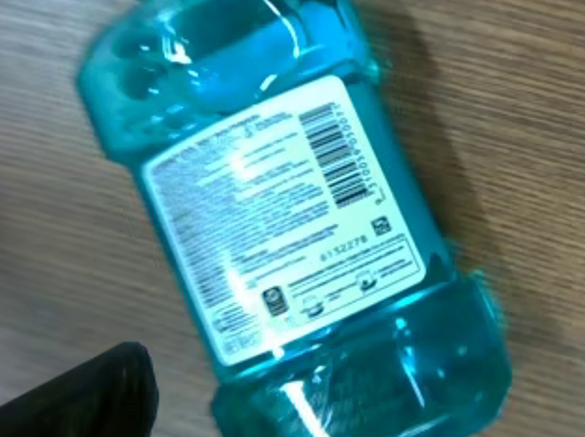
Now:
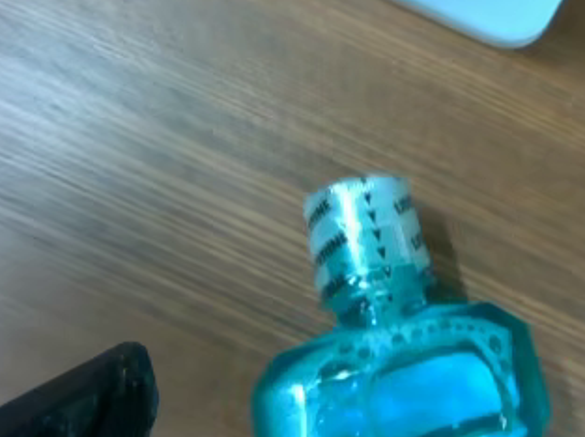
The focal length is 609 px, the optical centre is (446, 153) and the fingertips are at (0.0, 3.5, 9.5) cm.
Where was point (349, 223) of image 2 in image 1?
out of view
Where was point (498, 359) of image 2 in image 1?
out of view
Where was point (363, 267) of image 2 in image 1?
out of view
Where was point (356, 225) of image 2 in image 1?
out of view
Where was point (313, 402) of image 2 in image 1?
[115, 67]
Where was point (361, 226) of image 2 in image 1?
out of view
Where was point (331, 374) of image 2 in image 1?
[133, 45]
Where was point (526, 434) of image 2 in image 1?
[336, 63]
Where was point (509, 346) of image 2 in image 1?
out of view
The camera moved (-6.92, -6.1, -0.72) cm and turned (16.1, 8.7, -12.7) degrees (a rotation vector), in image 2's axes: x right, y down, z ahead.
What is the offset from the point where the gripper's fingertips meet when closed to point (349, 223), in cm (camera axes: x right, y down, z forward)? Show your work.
In image 1: out of view, so can't triangulate
Depth ≈ 16.1 cm
Right of the camera = (x − centre x) × depth ÷ focal length = (349 − 446) × 16.1 ÷ 609 = -2.6 cm
Down from the camera = (y − centre y) × depth ÷ focal length = (223 − 153) × 16.1 ÷ 609 = 1.9 cm
From the fingertips = (right, down, depth) − fingertips = (-2.6, 1.9, 16.1) − (0.0, 3.5, 9.5) = (-2.6, -1.6, 6.6) cm
Would the fingertips close on that exact spot? no
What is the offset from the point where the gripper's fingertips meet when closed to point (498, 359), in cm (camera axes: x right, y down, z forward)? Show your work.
In image 1: out of view, so can't triangulate
Depth ≈ 15.4 cm
Right of the camera = (x − centre x) × depth ÷ focal length = (498 − 446) × 15.4 ÷ 609 = 1.3 cm
Down from the camera = (y − centre y) × depth ÷ focal length = (359 − 153) × 15.4 ÷ 609 = 5.2 cm
From the fingertips = (right, down, depth) − fingertips = (1.3, 5.2, 15.4) − (0.0, 3.5, 9.5) = (1.3, 1.7, 5.9) cm
Would the fingertips close on that exact spot? no
